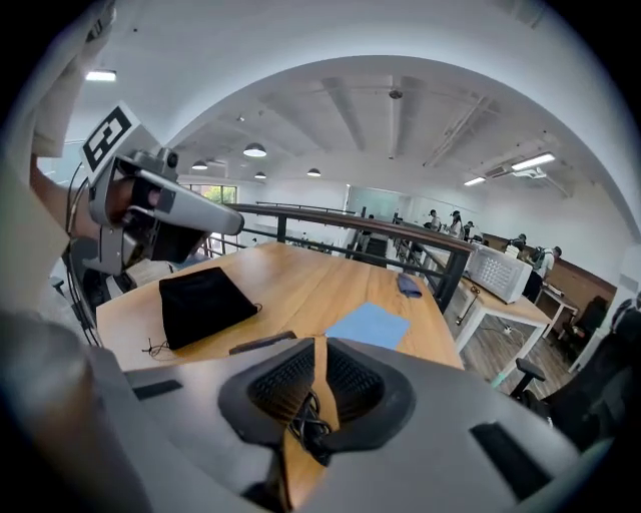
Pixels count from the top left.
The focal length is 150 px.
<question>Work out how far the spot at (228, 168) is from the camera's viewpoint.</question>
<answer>Approx. 14.9 ft.</answer>
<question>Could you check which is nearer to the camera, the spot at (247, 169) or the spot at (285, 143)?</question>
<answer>The spot at (285, 143).</answer>
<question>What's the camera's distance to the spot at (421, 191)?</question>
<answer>Approx. 14.7 ft.</answer>
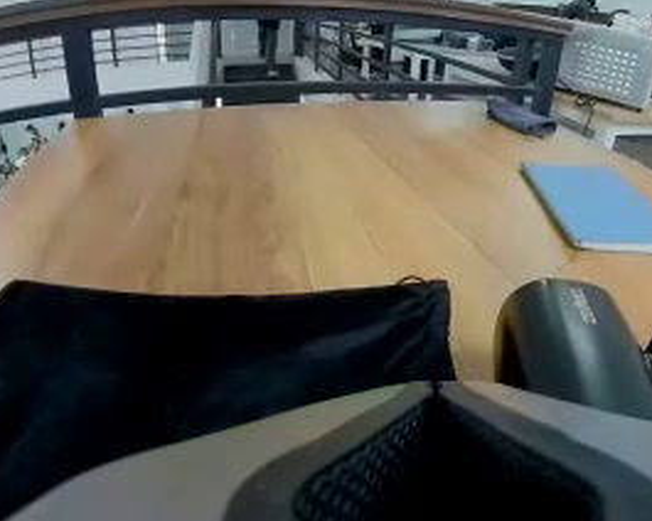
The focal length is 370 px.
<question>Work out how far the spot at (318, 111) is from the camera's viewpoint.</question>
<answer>Approx. 2.2 ft.</answer>
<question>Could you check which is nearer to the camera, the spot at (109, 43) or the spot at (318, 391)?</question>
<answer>The spot at (318, 391).</answer>
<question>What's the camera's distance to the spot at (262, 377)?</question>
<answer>Approx. 0.7 ft.</answer>
